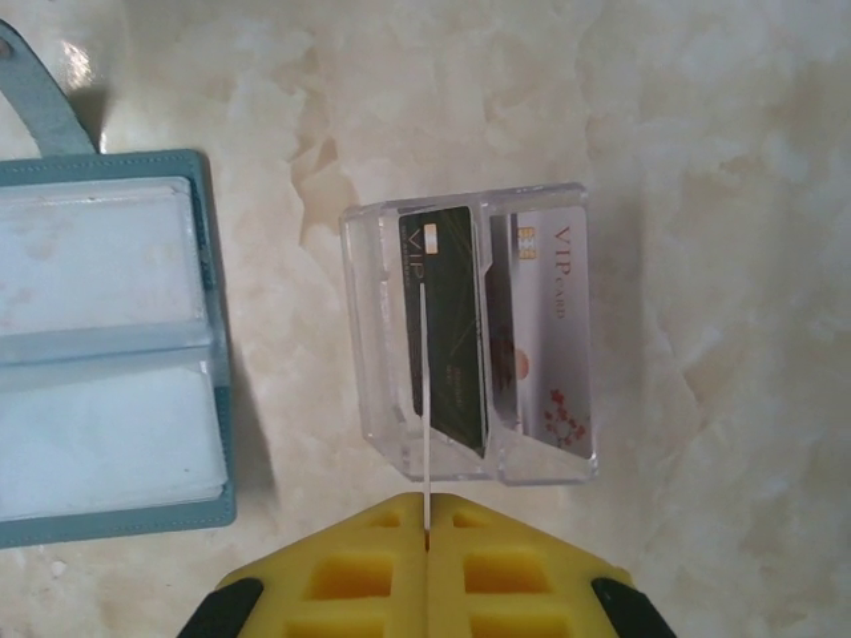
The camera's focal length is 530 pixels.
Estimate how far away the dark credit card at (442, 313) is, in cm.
20.4
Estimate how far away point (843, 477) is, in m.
0.260
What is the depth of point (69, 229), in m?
0.207
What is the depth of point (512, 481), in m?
0.185
